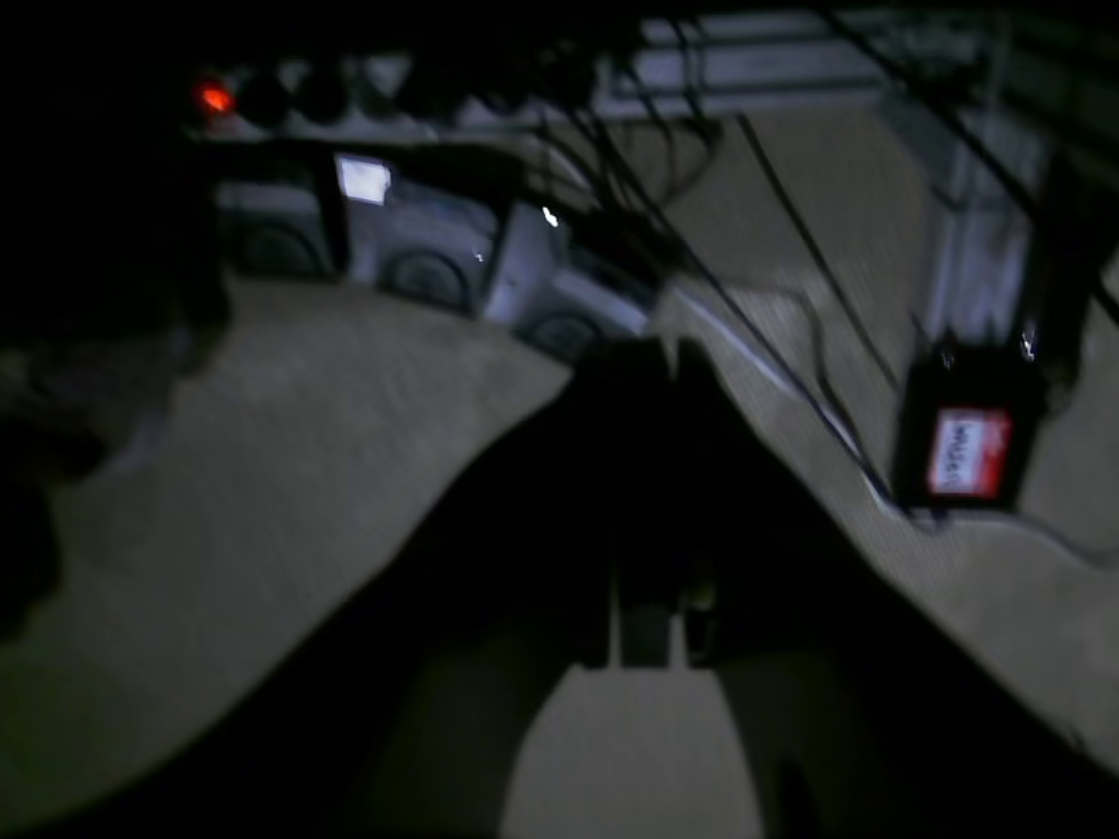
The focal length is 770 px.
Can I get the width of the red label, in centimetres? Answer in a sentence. In reality, the red label is 6 cm wide.
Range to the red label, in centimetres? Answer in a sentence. The z-distance from the camera to the red label is 60 cm.
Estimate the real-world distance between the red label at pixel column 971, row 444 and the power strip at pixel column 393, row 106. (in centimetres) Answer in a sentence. A straight line from the red label to the power strip would be 49 cm long.
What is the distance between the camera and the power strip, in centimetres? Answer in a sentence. The depth at the power strip is 49 cm.
